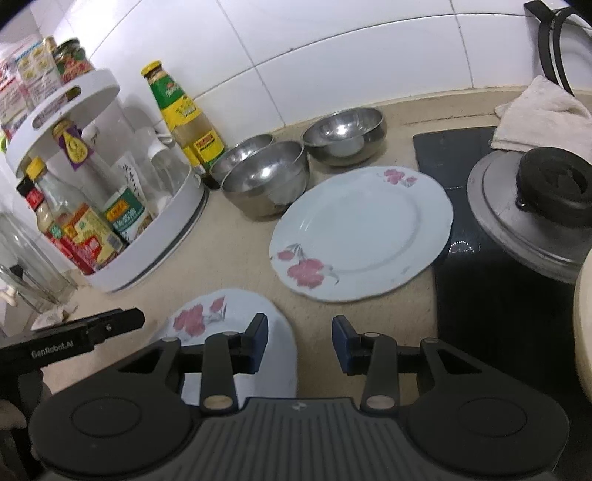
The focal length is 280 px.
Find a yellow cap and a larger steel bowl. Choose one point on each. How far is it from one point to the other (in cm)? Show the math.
Yellow cap: at (155, 64), depth ≈ 32.3 cm
Larger steel bowl: at (276, 184), depth ≈ 28.7 cm
Difference across the image ≈ 31.9 cm
Depth difference = 32.3 - 28.7 = 3.6 cm
Total distance = √(difference across the image² + depth difference²) = √(31.9² + 3.6²) = 32.1 cm
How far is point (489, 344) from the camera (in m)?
0.136
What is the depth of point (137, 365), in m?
0.072
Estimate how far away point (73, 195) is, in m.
0.294
